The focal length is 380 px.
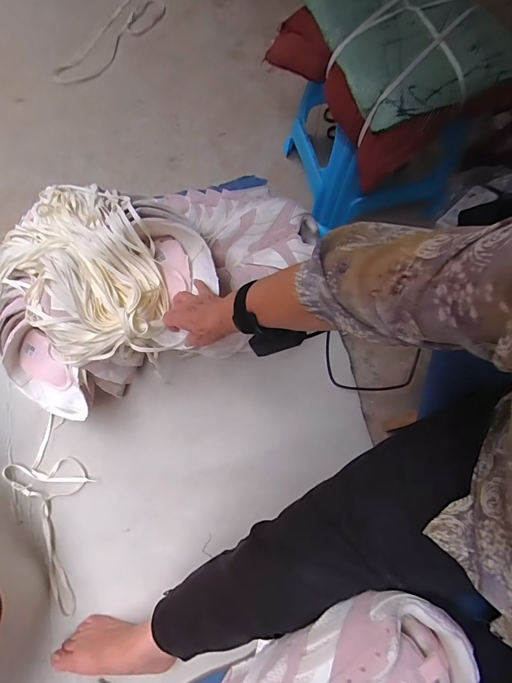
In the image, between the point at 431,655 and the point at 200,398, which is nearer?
the point at 431,655

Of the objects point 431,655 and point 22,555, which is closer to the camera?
point 431,655

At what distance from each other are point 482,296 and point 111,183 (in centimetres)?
96.5

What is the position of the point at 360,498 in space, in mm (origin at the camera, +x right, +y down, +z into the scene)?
(113, 174, 417)

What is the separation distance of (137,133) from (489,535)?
1.092m

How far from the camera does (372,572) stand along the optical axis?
37.6 cm

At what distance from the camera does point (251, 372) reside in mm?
778

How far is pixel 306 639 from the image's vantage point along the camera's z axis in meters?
0.366

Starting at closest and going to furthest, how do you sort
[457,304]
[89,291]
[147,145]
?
[457,304], [89,291], [147,145]

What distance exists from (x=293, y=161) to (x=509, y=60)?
0.486 metres

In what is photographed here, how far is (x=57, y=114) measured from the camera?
100.0 centimetres

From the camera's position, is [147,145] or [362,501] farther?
[147,145]

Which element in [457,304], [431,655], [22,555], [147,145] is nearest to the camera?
[457,304]

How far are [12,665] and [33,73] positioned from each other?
1.368 meters

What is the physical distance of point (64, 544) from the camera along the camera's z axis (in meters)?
0.676

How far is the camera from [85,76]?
42.61 inches

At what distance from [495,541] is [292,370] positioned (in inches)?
18.96

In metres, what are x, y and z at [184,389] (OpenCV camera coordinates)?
(-0.150, 0.102, 0.769)

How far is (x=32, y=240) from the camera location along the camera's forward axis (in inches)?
26.53

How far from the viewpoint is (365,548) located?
0.380 metres

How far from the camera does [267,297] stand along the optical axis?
41.0 cm

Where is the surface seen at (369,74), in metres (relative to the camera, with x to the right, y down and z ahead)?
(0.175, -0.418, 0.650)

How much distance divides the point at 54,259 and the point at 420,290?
52.9 cm
